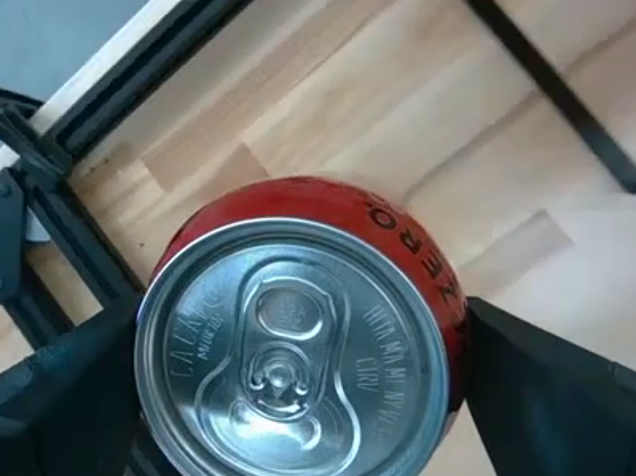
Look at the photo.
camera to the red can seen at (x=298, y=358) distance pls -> ~9.0 cm
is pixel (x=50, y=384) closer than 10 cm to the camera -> yep
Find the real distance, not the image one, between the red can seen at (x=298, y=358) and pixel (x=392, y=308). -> ~1.8 cm
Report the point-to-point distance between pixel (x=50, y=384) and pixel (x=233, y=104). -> ~23.6 cm
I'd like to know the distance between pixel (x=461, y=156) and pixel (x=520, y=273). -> ~6.5 cm
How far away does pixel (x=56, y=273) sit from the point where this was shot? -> ~29.4 cm
